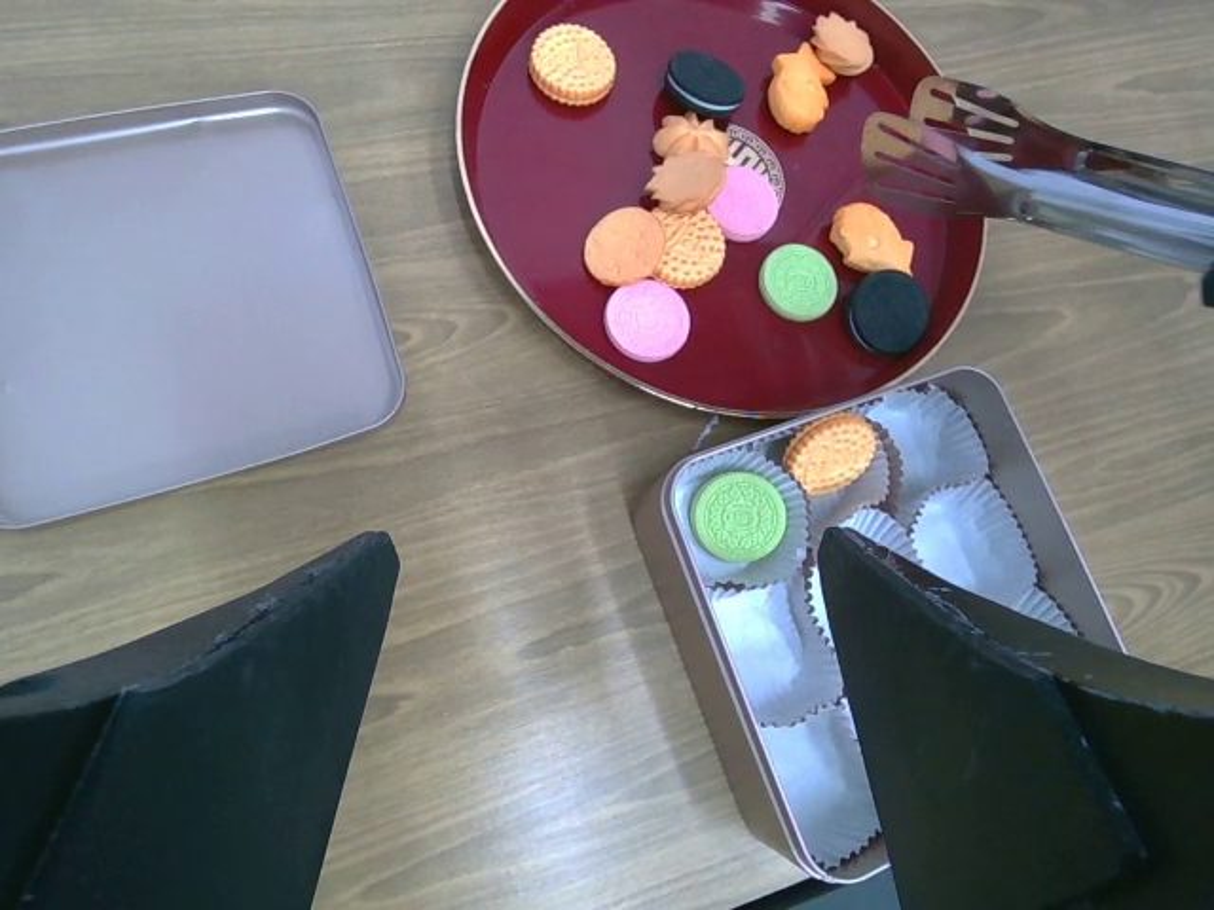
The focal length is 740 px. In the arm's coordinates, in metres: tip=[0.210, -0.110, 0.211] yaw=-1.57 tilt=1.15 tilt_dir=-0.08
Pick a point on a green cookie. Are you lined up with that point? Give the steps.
Green cookie: at (740, 516)
Spot straight below the gripper: (527, 612)
Error right in the image ≈ 0.098 m
Error up in the image ≈ 0.045 m
Image right, in the arm's axes = (cos(yaw), sin(yaw)) = (cos(-1.57), sin(-1.57)) = (0.001, -1.000)
Image up, in the arm's axes = (-sin(yaw), cos(yaw)) = (1.000, 0.001)
Move = error right × image right + error up × image up = 0.098 × (0.001, -1.000) + 0.045 × (1.000, 0.001) = (0.045, -0.098) m
New position = tip + move = (0.210, -0.110) + (0.045, -0.098) = (0.255, -0.208) m
Length of the move = √(0.045² + (-0.098)²) = 0.108 m
Lined up (within 0.02 m)? 0.108 ≥ 0.02, so no
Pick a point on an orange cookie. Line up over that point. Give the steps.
Orange cookie: at (626, 245)
Spot straight below the gripper: (527, 612)
Error right in the image ≈ 0.043 m
Error up in the image ≈ 0.183 m
Image right, in the arm's axes = (cos(yaw), sin(yaw)) = (cos(-1.57), sin(-1.57)) = (0.001, -1.000)
Image up, in the arm's axes = (-sin(yaw), cos(yaw)) = (1.000, 0.001)
Move = error right × image right + error up × image up = 0.043 × (0.001, -1.000) + 0.183 × (1.000, 0.001) = (0.183, -0.043) m
New position = tip + move = (0.210, -0.110) + (0.183, -0.043) = (0.393, -0.153) m
Length of the move = √(0.183² + (-0.043)²) = 0.188 m
Lined up before the move (within 0.02 m)? 0.188 ≥ 0.02, so no
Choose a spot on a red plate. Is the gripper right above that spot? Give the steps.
Red plate: at (545, 169)
Spot straight below the gripper: (527, 612)
Error right in the image ≈ 0.001 m
Error up in the image ≈ 0.232 m
Image right, in the arm's axes = (cos(yaw), sin(yaw)) = (cos(-1.57), sin(-1.57)) = (0.001, -1.000)
Image up, in the arm's axes = (-sin(yaw), cos(yaw)) = (1.000, 0.001)
Move = error right × image right + error up × image up = 0.001 × (0.001, -1.000) + 0.232 × (1.000, 0.001) = (0.232, -0.001) m
New position = tip + move = (0.210, -0.110) + (0.232, -0.001) = (0.442, -0.111) m
Length of the move = √(0.232² + (-0.001)²) = 0.232 m
Lined up (within 0.02 m)? 0.232 ≥ 0.02, so no
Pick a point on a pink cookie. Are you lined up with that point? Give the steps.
Pink cookie: at (647, 317)
Spot straight below the gripper: (527, 612)
Error right in the image ≈ 0.055 m
Error up in the image ≈ 0.147 m
Image right, in the arm's axes = (cos(yaw), sin(yaw)) = (cos(-1.57), sin(-1.57)) = (0.001, -1.000)
Image up, in the arm's axes = (-sin(yaw), cos(yaw)) = (1.000, 0.001)
Move = error right × image right + error up × image up = 0.055 × (0.001, -1.000) + 0.147 × (1.000, 0.001) = (0.147, -0.055) m
New position = tip + move = (0.210, -0.110) + (0.147, -0.055) = (0.357, -0.165) m
Length of the move = √(0.147² + (-0.055)²) = 0.157 m
Lined up (within 0.02 m)? 0.157 ≥ 0.02, so no
